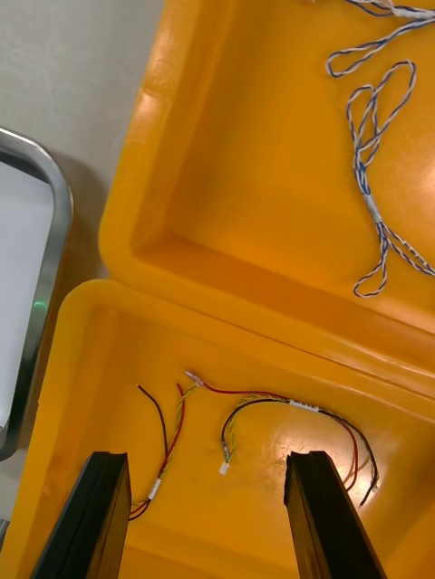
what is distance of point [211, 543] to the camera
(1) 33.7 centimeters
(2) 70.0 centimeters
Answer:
(1) 33.7 centimeters
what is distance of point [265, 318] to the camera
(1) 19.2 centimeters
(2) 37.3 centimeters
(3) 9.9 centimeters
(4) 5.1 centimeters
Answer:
(1) 19.2 centimeters
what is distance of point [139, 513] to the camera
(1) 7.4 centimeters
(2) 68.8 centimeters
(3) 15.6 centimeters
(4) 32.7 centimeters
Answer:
(4) 32.7 centimeters
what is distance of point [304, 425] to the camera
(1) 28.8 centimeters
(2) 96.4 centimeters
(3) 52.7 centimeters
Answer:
(1) 28.8 centimeters
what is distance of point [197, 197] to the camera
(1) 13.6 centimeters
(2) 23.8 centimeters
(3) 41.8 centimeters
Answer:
(2) 23.8 centimeters
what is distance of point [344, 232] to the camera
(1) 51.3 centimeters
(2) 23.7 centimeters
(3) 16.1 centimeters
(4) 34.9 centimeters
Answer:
(2) 23.7 centimeters
